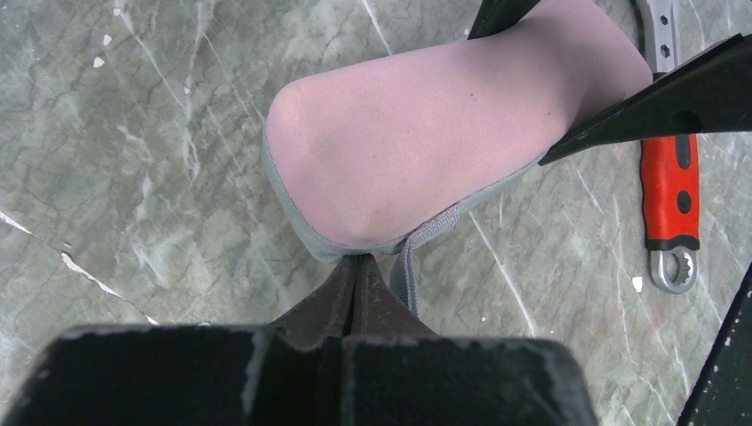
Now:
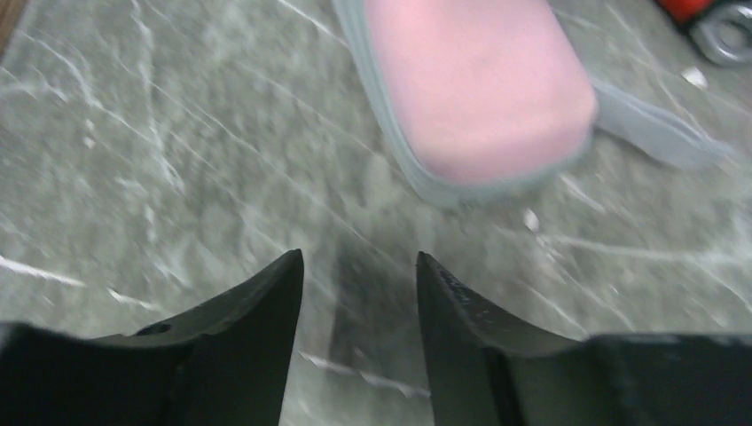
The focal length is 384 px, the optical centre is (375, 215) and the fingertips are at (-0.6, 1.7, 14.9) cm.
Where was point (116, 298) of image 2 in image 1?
[68, 265]
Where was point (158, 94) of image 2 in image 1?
[208, 53]
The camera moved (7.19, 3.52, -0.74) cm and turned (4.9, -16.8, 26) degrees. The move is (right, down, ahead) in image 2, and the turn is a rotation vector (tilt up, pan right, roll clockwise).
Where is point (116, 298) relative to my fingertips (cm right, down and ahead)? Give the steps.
Same point in image 1: (68, 265)
Lens distortion: small
Without the rotation = (68, 265) rotated by (-4.9, 16.8, -26) degrees = (263, 379)
Shift in x = 263 − 116 = 147 px
Pixels from centre = 263 − 375 = -112 px
Depth = (focal length × move right − pixels from centre × move ahead) ÷ shift = (384 × 7.19 − (-112) × (-0.74)) ÷ 147 = (2760.96 − 82.88) ÷ 147 = 2678.08 ÷ 147 = 18.2 cm
Right of the camera = (x − centre x) × depth ÷ focal length = (116 − 375) × 18.2 ÷ 384 = -12.3 cm
Down from the camera = (y − centre y) × depth ÷ focal length = (298 − 215) × 18.2 ÷ 384 = 3.9 cm
Offset = (right, down, depth) − fingertips = (-12.3, 3.9, 18.2) − (-0.6, 1.7, 14.9) = (-11.7, 2.2, 3.3) cm
Between the fingers? no
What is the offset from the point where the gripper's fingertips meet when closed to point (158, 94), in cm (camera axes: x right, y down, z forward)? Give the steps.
Same point in image 1: (208, 53)
Lens distortion: small
Without the rotation = (208, 53) rotated by (-4.9, 16.8, -26) degrees = (289, 158)
Shift in x = 289 − 158 = 131 px
Pixels from centre = 289 − 375 = -86 px
Depth = (focal length × move right − pixels from centre × move ahead) ÷ shift = (384 × 7.19 − (-86) × (-0.74)) ÷ 131 = (2760.96 − 63.64) ÷ 131 = 2697.32 ÷ 131 = 20.6 cm
Right of the camera ≈ -11.8 cm
Down from the camera ≈ -6.6 cm
Offset = (right, down, depth) − fingertips = (-11.8, -6.6, 20.6) − (-0.6, 1.7, 14.9) = (-11.2, -8.3, 5.7) cm
Between the fingers? no
